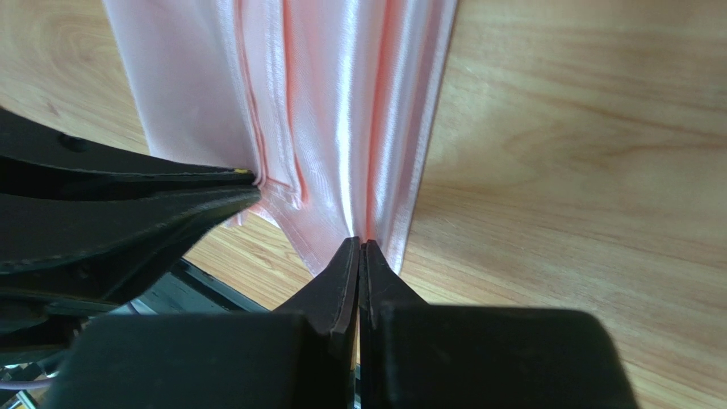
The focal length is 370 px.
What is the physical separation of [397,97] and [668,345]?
11.9cm

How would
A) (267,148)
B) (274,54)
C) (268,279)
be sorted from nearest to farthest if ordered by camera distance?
(274,54)
(267,148)
(268,279)

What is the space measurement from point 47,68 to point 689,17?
15.13 inches

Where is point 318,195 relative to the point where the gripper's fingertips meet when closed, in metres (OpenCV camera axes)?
(-0.018, -0.021, 0.019)

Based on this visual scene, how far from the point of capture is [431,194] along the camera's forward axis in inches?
5.44

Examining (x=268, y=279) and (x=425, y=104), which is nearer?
(x=425, y=104)

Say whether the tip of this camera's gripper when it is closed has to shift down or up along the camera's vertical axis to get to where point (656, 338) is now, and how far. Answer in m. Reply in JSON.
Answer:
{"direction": "down", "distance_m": 0.027}

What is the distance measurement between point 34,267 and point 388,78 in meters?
0.115

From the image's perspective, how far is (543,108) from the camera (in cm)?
10.2

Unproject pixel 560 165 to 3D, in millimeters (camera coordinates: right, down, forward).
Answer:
(59, -11, 107)

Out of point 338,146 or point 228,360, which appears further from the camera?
point 338,146

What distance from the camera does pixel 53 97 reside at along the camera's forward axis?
1.022 feet

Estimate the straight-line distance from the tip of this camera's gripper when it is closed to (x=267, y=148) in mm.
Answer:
65

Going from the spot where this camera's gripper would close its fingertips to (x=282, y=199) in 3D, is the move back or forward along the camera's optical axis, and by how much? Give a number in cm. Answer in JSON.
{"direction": "forward", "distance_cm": 3.4}

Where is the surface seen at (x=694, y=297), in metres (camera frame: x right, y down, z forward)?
(0.096, 0.027, 0.104)

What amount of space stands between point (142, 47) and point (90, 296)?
13.0cm

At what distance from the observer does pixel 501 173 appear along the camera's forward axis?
0.118 meters

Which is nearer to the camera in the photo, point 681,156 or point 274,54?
point 681,156

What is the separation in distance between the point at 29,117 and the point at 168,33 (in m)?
0.322

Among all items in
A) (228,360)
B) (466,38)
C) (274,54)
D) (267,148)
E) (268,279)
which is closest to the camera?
(228,360)

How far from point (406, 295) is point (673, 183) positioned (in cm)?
7.5

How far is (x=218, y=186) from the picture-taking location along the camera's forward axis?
17.4 centimetres

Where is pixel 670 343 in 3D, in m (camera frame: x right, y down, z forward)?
(0.099, 0.045, 0.115)

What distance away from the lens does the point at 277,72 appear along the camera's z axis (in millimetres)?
148

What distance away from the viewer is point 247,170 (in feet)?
0.615

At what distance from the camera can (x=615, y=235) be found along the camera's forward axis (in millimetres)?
108

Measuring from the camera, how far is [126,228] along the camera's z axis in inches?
4.88
